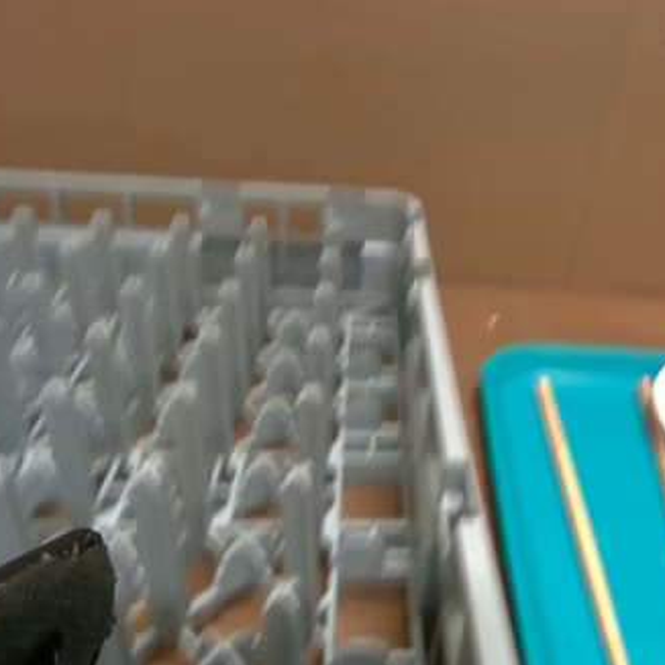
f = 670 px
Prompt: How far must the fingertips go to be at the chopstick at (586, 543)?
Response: 263 mm

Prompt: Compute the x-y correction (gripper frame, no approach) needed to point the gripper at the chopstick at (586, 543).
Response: 79 mm right and 172 mm down

